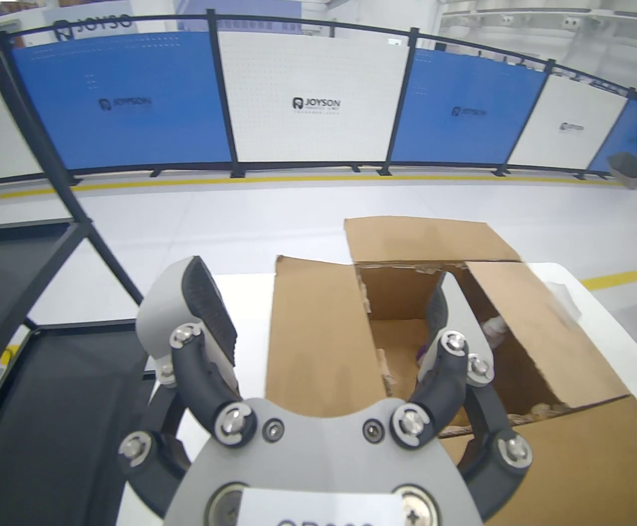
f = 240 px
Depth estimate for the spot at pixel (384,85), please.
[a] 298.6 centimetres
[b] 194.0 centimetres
b
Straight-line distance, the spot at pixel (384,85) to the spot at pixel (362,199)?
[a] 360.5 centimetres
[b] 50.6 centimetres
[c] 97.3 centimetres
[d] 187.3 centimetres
c
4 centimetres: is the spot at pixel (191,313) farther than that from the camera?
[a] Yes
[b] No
a
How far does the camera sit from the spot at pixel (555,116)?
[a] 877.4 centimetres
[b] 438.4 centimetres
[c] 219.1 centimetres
c
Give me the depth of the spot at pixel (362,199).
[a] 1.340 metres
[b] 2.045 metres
b
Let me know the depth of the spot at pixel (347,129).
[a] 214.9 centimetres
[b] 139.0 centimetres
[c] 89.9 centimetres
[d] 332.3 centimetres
a
